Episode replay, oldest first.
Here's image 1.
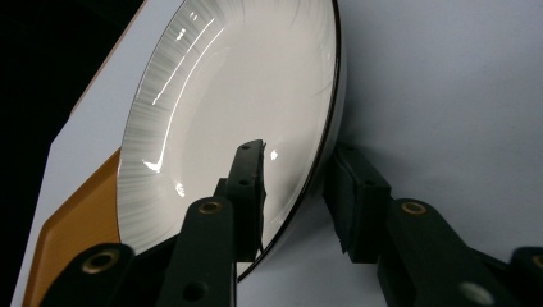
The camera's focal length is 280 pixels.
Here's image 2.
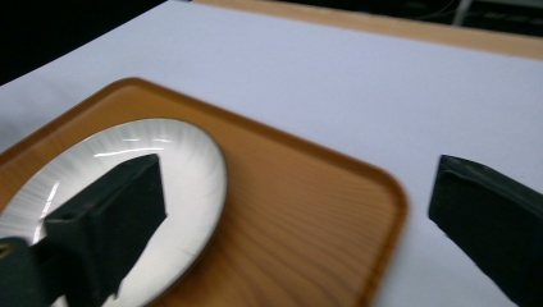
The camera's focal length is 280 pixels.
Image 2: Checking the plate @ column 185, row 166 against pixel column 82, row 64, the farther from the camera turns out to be pixel column 82, row 64.
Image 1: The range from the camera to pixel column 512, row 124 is 0.082 m.
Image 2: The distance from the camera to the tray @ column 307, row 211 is 0.213 m.
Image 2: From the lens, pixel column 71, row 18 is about 0.611 m away.
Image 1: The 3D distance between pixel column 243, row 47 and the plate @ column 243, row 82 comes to 0.022 m.
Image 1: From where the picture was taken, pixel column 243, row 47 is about 0.167 m away.
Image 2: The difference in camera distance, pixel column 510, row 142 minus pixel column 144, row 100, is -0.109 m.
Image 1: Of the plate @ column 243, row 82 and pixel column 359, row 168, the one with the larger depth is the plate @ column 243, row 82.
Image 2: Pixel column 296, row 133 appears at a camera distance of 0.275 m.
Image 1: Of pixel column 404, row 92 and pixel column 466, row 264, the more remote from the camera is pixel column 404, row 92.
